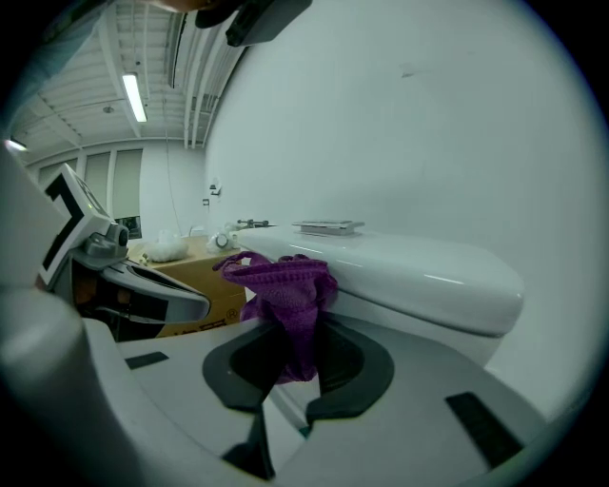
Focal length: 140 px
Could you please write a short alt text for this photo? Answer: A gripper with black fingertips holds a purple cloth in a white-walled room.
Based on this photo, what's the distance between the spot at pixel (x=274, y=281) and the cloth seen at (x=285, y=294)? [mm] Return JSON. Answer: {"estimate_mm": 11}
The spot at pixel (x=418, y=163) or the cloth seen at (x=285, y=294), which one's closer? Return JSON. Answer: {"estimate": "cloth seen at (x=285, y=294)"}
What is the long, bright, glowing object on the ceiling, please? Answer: A ceiling light
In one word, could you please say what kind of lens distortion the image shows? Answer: Fisheye
